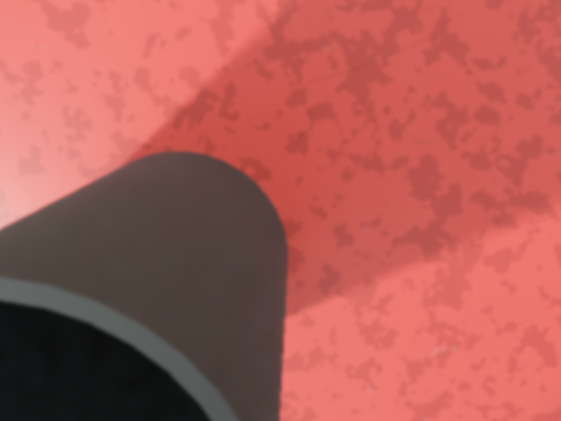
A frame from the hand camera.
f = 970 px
the point at [150, 141]–the point at [414, 283] distance (cm): 6.9
Distance (the point at [97, 362], the point at [490, 141]) (cm): 10.0
the point at [150, 141] range from camera (cm): 22.4
the point at [97, 362] camera depth (cm): 21.6
depth at the point at [496, 354] (cm): 22.9
the point at [200, 74] depth estimate (cm): 21.8
the point at [414, 283] depth (cm): 22.6
